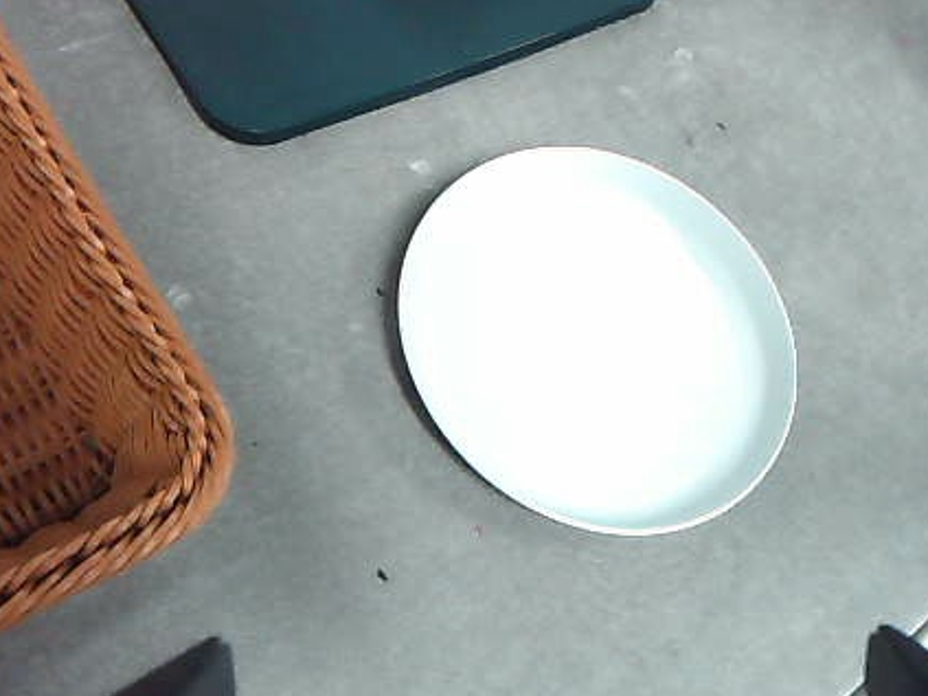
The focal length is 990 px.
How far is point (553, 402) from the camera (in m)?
0.433
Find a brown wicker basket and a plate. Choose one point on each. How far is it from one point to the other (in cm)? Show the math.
Brown wicker basket: at (34, 429), depth ≈ 35.3 cm
Plate: at (597, 343), depth ≈ 45.2 cm
Gap across the image ≈ 20.7 cm
Depth gap = 45.2 - 35.3 = 9.9 cm
Straight-line distance = √(gap across the image² + depth gap²) = √(20.7² + 9.9²) = 22.9 cm
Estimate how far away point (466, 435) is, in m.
0.410
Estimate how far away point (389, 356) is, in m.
0.419
